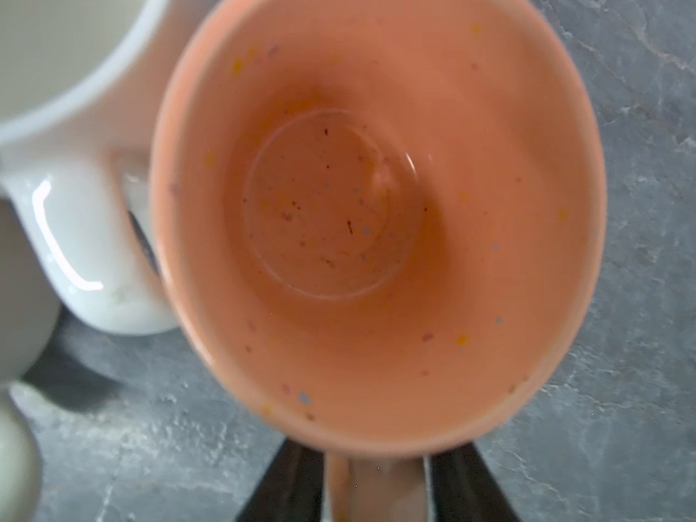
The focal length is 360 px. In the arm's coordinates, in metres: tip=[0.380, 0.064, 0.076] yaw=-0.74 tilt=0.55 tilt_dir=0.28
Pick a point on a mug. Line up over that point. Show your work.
Mug: pixel (39, 2)
Spot straight below the gripper: (371, 424)
Gap right in the picture ~ -0.099 m
Gap up in the picture ~ 0.118 m
Picture right, in the arm's axes = (cos(yaw), sin(yaw)) = (cos(-0.74), sin(-0.74)) = (0.738, -0.674)
Picture up, in the arm's axes = (-sin(yaw), cos(yaw)) = (0.674, 0.738)
Move = gap right * picture right + gap up * picture up = -0.099 * (0.738, -0.674) + 0.118 * (0.674, 0.738) = (0.006, 0.154) m
New position = tip + move = (0.380, 0.064) + (0.006, 0.154) = (0.386, 0.218) m
Length of the move = sqrt(0.006**2 + 0.154**2) = 0.154 m
Already lined up (within 0.02 m)? 0.154 >= 0.02, so no
